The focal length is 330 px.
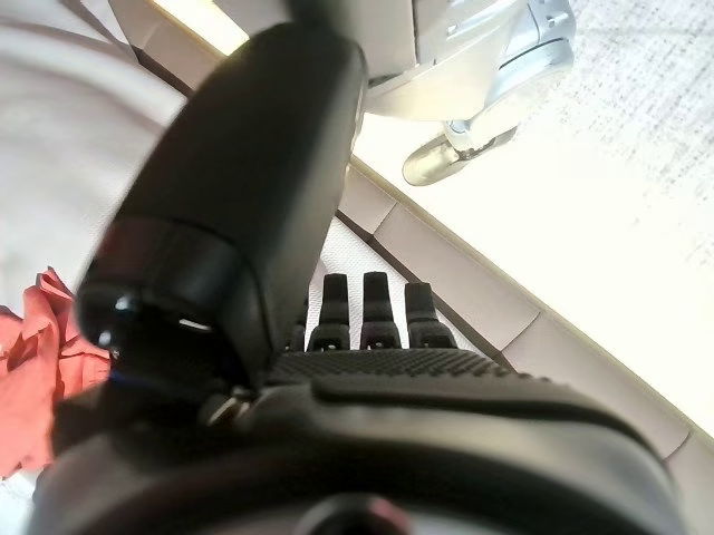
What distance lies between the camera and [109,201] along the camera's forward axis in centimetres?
40.2

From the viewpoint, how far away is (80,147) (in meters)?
0.41

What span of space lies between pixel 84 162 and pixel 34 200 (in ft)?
0.25

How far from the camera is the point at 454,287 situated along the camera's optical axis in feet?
1.62

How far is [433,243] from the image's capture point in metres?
0.49

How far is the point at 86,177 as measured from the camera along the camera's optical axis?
0.41m

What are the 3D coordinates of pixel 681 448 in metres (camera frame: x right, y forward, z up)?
(0.482, 0.447, -0.254)

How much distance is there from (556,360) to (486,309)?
0.385 feet

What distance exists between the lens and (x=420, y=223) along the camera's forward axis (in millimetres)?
495

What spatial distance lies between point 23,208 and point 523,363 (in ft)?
2.25

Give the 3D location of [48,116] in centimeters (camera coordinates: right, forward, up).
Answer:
(-35.1, 42.0, 18.5)

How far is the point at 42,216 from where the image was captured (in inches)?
16.09

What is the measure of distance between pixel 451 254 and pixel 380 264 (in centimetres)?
11.7

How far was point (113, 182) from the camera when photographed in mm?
407
